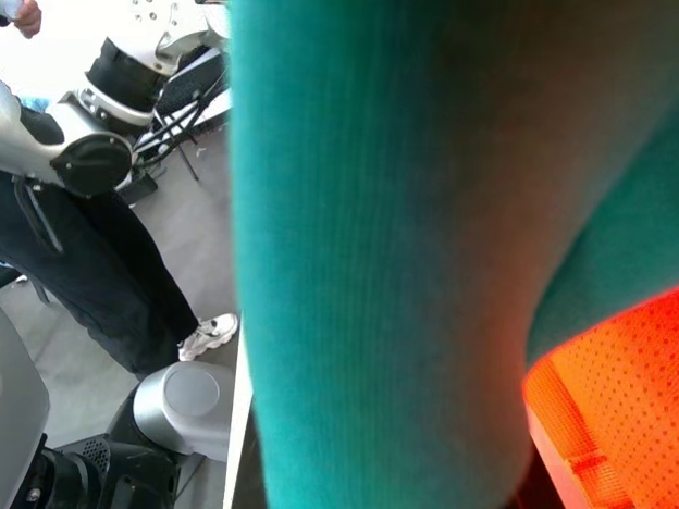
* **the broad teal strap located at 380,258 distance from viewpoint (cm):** 5.6
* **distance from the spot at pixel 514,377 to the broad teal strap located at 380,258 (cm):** 3.3
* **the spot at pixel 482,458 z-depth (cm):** 6.7
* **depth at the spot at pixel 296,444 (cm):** 6.3
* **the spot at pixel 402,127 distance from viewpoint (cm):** 5.0
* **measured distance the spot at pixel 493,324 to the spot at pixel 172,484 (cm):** 36.7
